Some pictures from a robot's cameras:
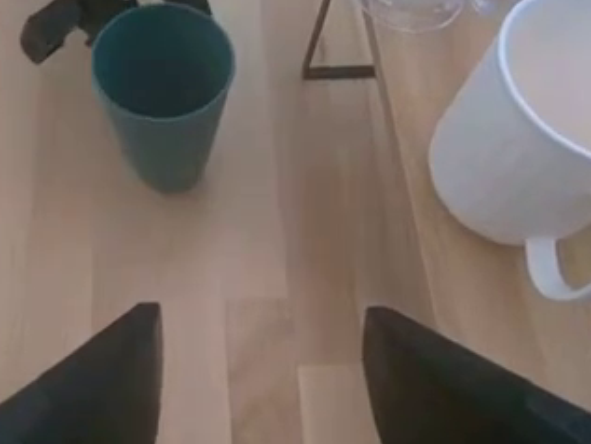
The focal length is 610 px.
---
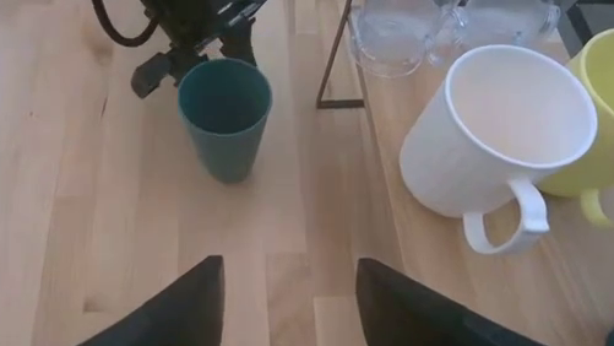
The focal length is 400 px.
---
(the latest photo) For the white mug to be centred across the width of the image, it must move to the left.
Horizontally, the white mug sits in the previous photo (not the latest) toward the right.
